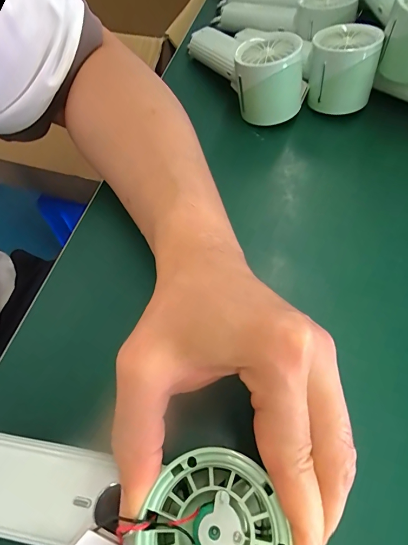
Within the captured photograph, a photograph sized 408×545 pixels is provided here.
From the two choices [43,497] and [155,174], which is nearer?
[43,497]

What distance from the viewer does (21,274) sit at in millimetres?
433

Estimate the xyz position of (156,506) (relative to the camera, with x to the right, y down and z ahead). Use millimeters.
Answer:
(-20, 100, 145)

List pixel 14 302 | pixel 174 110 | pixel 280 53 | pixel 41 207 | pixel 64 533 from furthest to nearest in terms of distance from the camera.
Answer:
pixel 41 207 → pixel 14 302 → pixel 280 53 → pixel 174 110 → pixel 64 533

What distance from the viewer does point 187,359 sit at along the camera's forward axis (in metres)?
0.145

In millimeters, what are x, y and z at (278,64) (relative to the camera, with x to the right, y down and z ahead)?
(68, -191, 312)

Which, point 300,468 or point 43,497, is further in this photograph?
point 43,497

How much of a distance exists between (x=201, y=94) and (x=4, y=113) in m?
0.243

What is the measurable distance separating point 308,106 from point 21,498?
15.80 inches

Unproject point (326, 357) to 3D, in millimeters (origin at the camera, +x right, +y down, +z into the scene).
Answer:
(53, 36, 146)

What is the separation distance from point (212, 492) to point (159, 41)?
53.7 cm

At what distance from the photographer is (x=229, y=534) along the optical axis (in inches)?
5.66

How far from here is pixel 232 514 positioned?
0.482ft

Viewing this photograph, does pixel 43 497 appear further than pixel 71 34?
No

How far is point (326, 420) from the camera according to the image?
14.2 centimetres

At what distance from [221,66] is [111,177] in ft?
0.664

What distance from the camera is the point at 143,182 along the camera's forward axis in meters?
0.227

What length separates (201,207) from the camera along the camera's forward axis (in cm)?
20.4

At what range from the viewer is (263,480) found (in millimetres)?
146

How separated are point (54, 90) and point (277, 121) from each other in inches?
7.95

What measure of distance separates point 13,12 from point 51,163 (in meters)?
0.273

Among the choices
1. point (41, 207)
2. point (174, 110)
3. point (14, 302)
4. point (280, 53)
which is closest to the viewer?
point (174, 110)

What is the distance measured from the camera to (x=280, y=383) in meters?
0.128
